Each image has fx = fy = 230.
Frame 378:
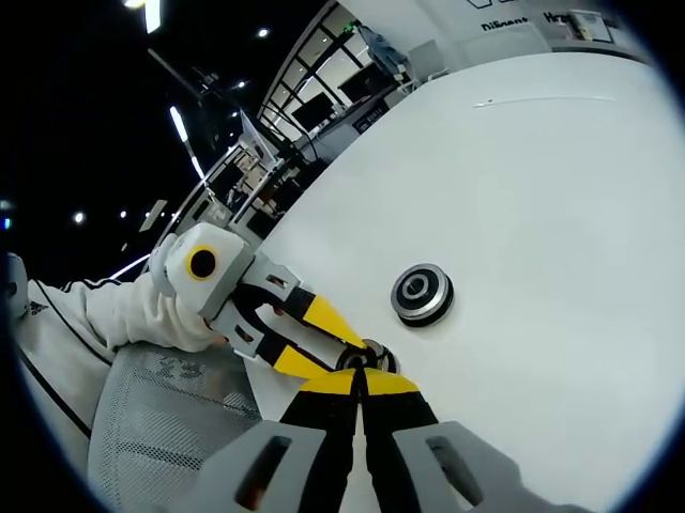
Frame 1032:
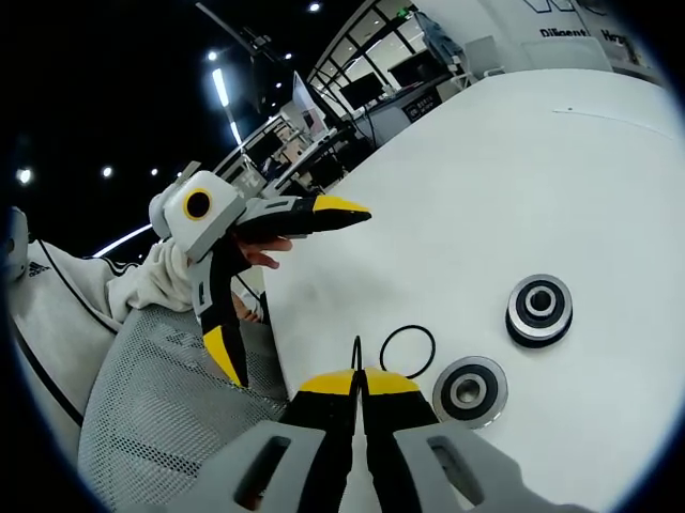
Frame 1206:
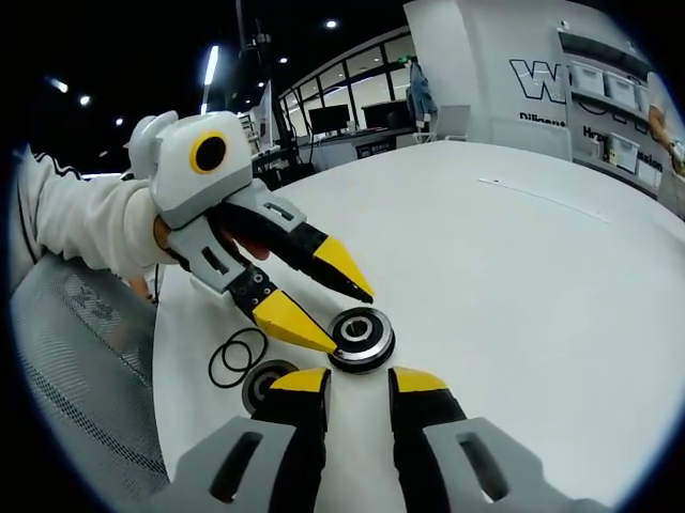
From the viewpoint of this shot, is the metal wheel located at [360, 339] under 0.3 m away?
Yes
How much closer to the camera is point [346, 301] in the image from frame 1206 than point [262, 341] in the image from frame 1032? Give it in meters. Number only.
0.097
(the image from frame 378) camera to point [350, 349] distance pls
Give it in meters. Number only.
0.147
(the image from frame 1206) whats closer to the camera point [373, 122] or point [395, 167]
point [395, 167]
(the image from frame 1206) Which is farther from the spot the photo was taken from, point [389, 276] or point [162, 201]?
point [389, 276]
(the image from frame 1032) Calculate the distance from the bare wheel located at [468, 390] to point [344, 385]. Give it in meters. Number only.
0.064
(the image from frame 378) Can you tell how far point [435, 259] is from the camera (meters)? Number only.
0.174
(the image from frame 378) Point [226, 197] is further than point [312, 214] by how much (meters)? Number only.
2.794
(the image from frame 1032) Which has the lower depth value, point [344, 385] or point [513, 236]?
point [344, 385]
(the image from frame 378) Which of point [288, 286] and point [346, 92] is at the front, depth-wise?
point [288, 286]
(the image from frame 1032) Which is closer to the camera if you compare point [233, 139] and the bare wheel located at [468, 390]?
bare wheel located at [468, 390]
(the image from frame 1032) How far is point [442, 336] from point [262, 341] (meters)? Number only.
0.235
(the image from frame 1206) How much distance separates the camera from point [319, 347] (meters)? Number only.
0.114
